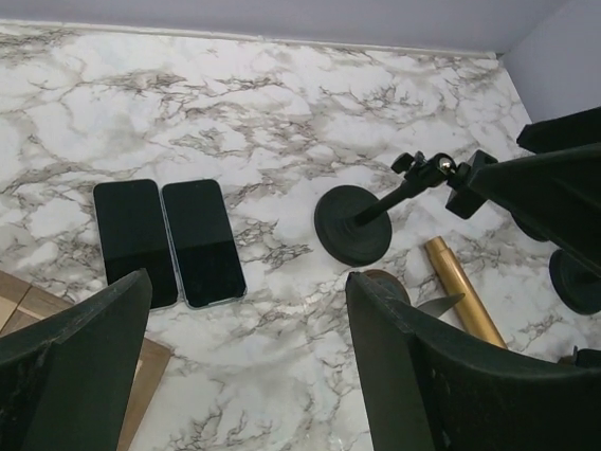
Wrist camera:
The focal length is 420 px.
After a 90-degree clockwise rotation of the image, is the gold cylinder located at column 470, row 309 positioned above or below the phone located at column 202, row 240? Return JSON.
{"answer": "below"}

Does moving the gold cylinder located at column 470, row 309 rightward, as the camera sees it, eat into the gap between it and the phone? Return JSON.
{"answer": "no"}

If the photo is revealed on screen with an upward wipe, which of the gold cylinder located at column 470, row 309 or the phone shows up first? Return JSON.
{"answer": "the gold cylinder"}

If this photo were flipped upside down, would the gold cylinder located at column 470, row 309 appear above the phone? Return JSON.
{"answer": "yes"}

